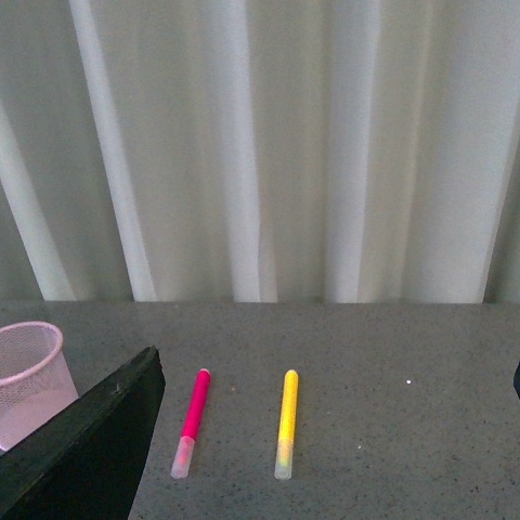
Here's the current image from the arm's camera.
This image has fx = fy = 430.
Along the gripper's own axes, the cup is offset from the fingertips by 24.8 cm to the left, 22.2 cm down and 19.5 cm forward.
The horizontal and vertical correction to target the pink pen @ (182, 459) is 11.7 cm to the left and 29.2 cm down.
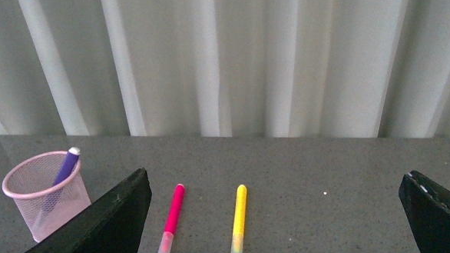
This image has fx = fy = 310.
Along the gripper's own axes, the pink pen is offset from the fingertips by 11.4 cm to the left, 28.9 cm down and 21.5 cm forward.
